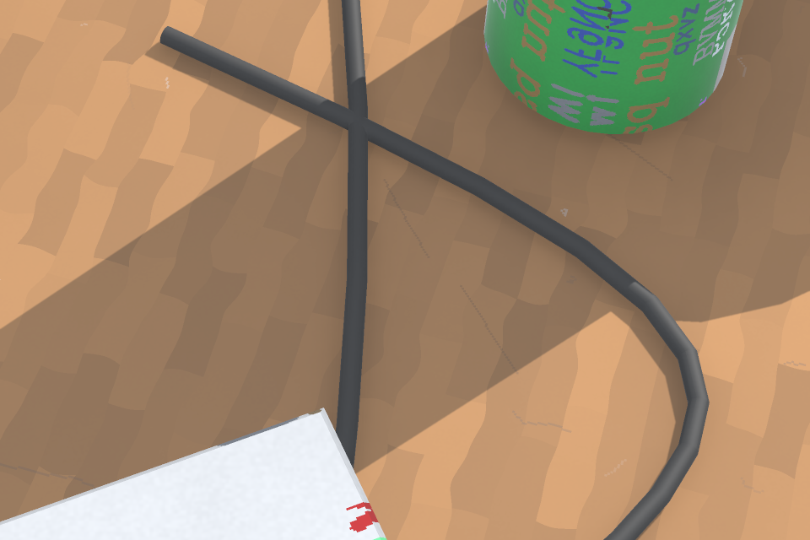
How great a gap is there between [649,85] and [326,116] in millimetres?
82

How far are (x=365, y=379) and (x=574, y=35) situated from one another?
3.82 inches

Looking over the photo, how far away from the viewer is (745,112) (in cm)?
53.3

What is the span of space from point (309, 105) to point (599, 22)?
82 millimetres

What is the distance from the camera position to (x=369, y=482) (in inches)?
18.38

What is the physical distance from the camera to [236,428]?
1.552 feet

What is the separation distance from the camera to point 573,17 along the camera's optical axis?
0.488 m

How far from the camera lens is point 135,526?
222 millimetres

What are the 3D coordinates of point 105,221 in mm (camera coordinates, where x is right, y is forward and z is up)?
(-74, 504, 12)

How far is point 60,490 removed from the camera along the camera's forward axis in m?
0.462

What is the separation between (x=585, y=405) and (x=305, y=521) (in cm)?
26.3

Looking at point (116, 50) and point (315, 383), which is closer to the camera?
point (315, 383)

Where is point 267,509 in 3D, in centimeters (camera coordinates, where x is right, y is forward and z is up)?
(-1.5, 22.4, -2.6)

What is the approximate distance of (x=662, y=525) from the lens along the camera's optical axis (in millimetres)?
464

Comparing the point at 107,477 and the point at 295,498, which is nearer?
the point at 295,498

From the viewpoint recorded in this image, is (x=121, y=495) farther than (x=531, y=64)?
No

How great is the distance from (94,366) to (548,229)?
116mm

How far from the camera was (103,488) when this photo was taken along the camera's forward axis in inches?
8.83

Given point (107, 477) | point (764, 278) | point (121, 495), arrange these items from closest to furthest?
point (121, 495) → point (107, 477) → point (764, 278)

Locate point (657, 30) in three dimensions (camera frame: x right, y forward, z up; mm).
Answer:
(60, 487, 57)

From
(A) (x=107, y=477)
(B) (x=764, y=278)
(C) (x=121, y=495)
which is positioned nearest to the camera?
(C) (x=121, y=495)

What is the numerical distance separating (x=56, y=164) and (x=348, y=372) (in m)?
0.097

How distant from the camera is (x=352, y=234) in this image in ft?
1.640
